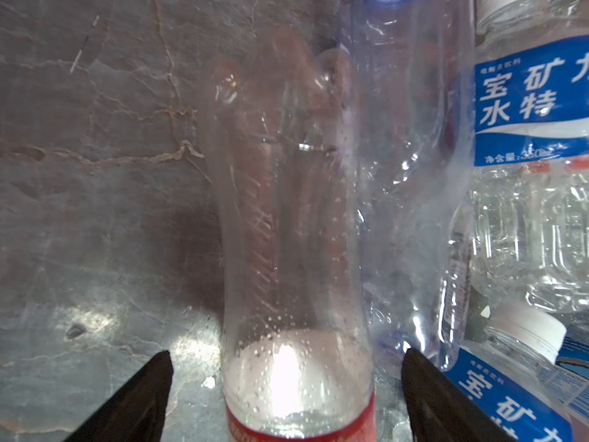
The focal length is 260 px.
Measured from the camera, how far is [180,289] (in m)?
0.13

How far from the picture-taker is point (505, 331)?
0.15 metres

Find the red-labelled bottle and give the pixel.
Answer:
(292, 266)

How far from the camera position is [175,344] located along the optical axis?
0.13 meters

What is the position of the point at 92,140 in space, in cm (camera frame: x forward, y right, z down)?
(10.9, -8.6, -3.2)

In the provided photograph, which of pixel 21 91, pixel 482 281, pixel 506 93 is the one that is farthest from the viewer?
pixel 482 281

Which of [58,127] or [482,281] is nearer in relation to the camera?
[58,127]

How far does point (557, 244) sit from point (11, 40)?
247 millimetres

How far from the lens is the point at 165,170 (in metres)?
0.12

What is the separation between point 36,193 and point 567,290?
0.24m

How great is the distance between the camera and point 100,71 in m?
0.11

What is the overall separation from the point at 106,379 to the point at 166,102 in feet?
0.40

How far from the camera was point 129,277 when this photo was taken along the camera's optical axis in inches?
4.64

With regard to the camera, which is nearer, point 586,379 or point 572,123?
point 572,123

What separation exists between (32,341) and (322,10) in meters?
0.20

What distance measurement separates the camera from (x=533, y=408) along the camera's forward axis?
0.414 feet

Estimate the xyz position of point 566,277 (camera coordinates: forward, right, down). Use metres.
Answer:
(0.130, 0.129, 0.025)

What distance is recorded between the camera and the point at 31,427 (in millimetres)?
110
